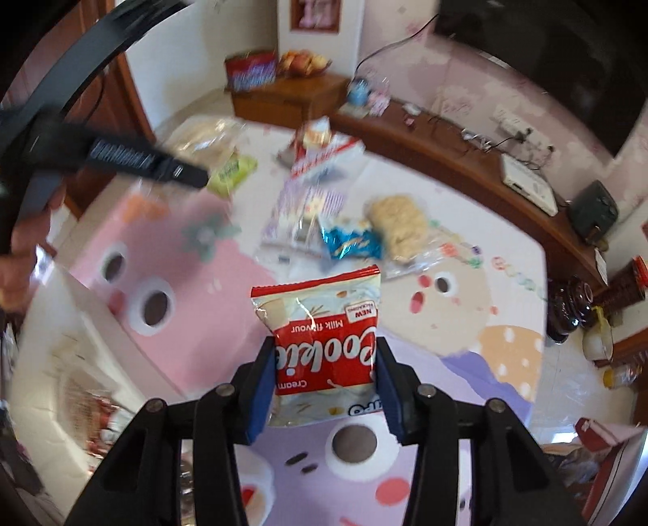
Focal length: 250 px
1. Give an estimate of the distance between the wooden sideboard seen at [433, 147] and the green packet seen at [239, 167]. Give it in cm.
The estimated distance from the green packet seen at [239, 167] to the wooden sideboard seen at [433, 147] is 87.9 centimetres.
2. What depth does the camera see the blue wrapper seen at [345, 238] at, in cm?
The z-distance from the camera to the blue wrapper seen at [345, 238] is 22.3 centimetres.
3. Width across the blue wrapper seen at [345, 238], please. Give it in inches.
The breadth of the blue wrapper seen at [345, 238] is about 1.4 inches.
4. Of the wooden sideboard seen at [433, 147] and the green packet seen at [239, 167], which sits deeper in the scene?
Checking the wooden sideboard seen at [433, 147] against the green packet seen at [239, 167], the farther from the camera turns out to be the wooden sideboard.
